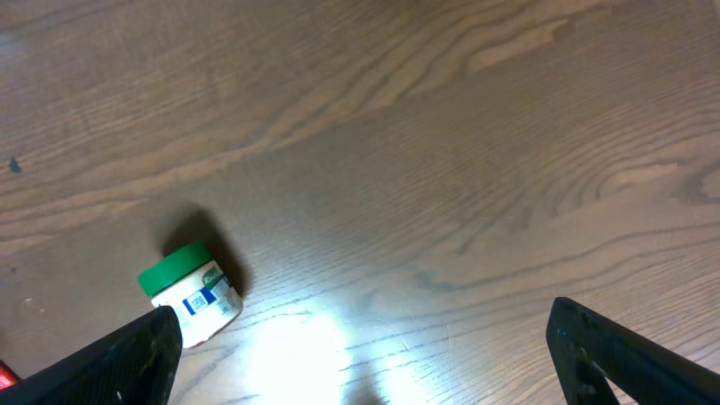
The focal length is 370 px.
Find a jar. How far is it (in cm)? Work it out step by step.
Position in the image: (186, 285)
Edge pixels: (166, 257), (217, 331)
Size in the image = √((217 − 166)² + (331 − 257)²) = 90 px
Real size ≈ 8.2 cm
Depth = focal length × real size / size in the image = 370 × 8.2 / 90 = 33.7 cm
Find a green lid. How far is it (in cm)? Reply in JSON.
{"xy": [181, 263], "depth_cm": 33.2}
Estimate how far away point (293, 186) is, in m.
0.389
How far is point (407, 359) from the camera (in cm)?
40.7
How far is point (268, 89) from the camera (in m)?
0.381
